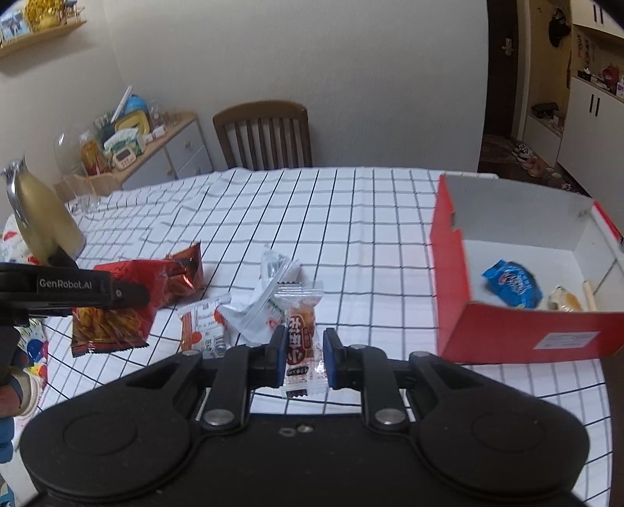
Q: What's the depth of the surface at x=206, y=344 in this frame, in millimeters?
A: Close to 273mm.
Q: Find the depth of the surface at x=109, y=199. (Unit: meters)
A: Maybe 0.630m.
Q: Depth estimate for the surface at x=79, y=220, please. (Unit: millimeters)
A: Roughly 569mm.
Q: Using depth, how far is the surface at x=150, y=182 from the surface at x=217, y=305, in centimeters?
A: Roughly 70.8cm in a straight line.
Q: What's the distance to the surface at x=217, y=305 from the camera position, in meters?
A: Close to 0.296m.
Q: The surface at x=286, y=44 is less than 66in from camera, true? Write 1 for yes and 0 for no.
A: 1
